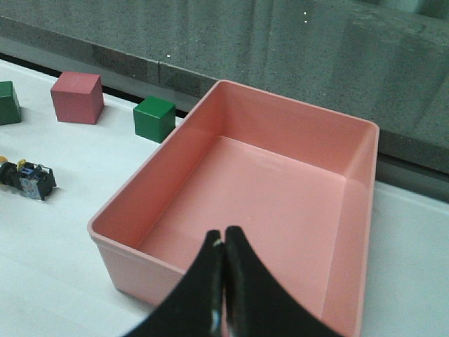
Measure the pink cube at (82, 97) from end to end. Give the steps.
Actual span ~ 8.1 cm
Edges: (51, 95), (103, 99)
Apparent span = sqrt((103 - 51)**2 + (99 - 95)**2) = 52 px
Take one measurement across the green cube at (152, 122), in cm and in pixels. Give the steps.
Actual span ~ 6.5 cm
Edges: (147, 137), (160, 99)
Apparent span = sqrt((160 - 147)**2 + (137 - 99)**2) = 40 px
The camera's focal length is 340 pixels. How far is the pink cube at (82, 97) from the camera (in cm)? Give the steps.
Distance from the camera = focal length * actual span / apparent span = 340 * 8.1 / 52 = 53.0 cm
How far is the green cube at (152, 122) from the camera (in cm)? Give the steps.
Distance from the camera = focal length * actual span / apparent span = 340 * 6.5 / 40 = 55.2 cm
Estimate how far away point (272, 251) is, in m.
0.418
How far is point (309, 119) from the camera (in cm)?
50.4
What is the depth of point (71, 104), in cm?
54.7
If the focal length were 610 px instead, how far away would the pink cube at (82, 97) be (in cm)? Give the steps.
Distance from the camera = focal length * actual span / apparent span = 610 * 8.1 / 52 = 95.0 cm
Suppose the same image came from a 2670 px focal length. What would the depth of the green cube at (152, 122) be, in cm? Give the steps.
Distance from the camera = focal length * actual span / apparent span = 2670 * 6.5 / 40 = 433.9 cm
